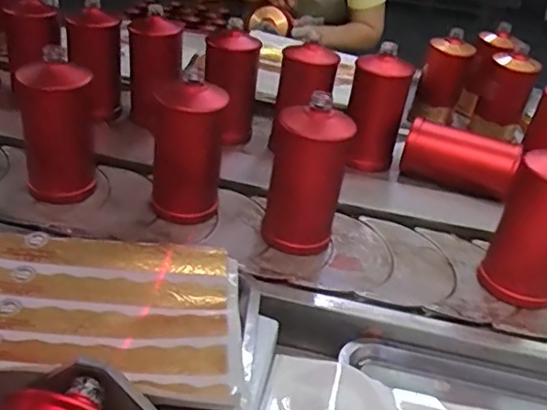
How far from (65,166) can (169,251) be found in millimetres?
336

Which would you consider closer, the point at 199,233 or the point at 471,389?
the point at 471,389

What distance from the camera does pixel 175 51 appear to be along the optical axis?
0.94 metres

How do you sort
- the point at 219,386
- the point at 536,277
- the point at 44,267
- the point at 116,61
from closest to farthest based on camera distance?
the point at 219,386 < the point at 44,267 < the point at 536,277 < the point at 116,61

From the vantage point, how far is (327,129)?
2.080 feet

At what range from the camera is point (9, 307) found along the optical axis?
1.710 feet

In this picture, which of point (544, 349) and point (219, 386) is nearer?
point (219, 386)

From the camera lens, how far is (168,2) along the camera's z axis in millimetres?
2490

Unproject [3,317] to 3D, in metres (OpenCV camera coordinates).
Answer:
(-0.248, 0.103, 0.508)

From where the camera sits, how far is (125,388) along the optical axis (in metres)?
0.38

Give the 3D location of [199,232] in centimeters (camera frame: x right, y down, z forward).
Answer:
(-9.5, 3.6, 72.0)

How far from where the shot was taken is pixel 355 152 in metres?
0.89

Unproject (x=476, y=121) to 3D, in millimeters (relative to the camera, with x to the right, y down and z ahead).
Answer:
(397, -164, 1135)

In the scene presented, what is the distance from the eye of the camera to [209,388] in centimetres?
46.5

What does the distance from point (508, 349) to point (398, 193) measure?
12.18 inches

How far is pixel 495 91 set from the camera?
3.590 feet

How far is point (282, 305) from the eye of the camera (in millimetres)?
592

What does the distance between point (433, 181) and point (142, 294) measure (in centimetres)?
55.0

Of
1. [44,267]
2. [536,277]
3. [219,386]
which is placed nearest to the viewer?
[219,386]

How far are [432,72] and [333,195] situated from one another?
1.835 ft

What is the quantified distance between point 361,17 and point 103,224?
108.4 cm

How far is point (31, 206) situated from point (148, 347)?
318 mm

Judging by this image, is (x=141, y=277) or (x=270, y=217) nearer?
(x=141, y=277)
